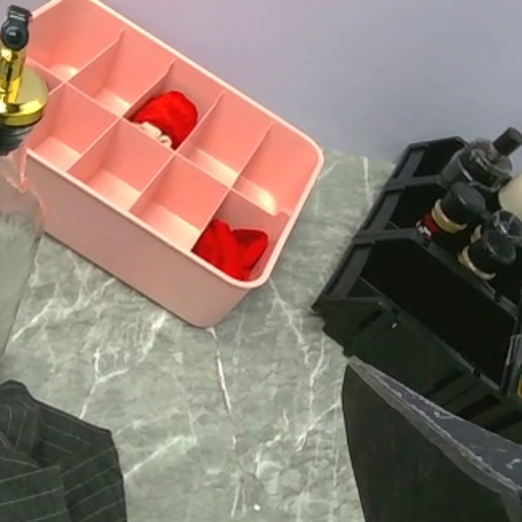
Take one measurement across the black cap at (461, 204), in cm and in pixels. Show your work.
True size ≈ 4.2 cm
Edges: (448, 218), (476, 190)
Apparent size = √((476 − 448)² + (218 − 190)²) = 40 px
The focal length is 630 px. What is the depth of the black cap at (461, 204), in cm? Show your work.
Distance from the camera = focal length × true size ÷ apparent size = 630 × 4.2 ÷ 40 = 66.2 cm
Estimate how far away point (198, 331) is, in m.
0.554
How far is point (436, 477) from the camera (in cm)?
9.2
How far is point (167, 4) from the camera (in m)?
0.638
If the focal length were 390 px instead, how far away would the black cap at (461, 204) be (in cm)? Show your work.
Distance from the camera = focal length × true size ÷ apparent size = 390 × 4.2 ÷ 40 = 41.0 cm
